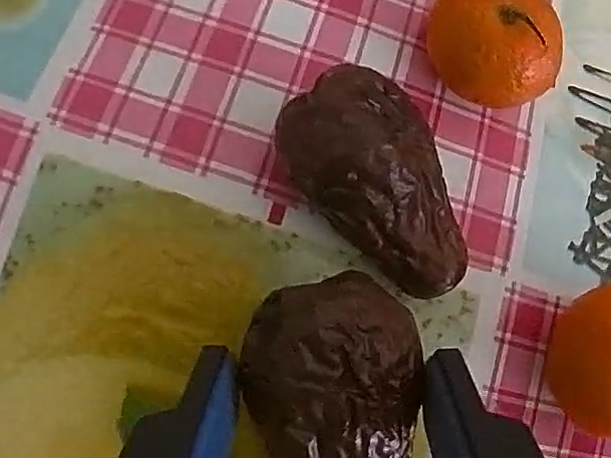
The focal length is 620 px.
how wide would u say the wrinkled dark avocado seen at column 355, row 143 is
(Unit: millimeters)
28 mm
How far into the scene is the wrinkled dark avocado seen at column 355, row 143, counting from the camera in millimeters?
123 mm
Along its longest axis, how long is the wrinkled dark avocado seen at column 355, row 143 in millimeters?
54 mm
